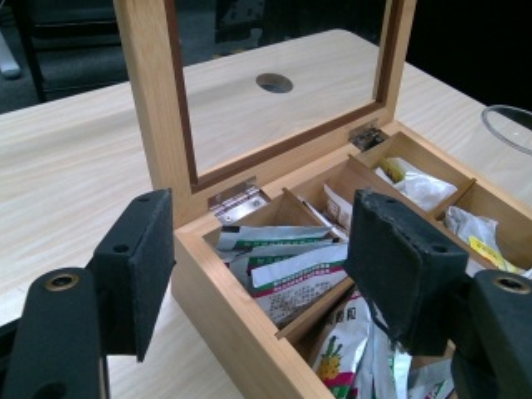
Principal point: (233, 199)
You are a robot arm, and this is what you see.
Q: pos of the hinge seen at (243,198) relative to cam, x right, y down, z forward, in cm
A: [0.7, -0.1, 22.9]
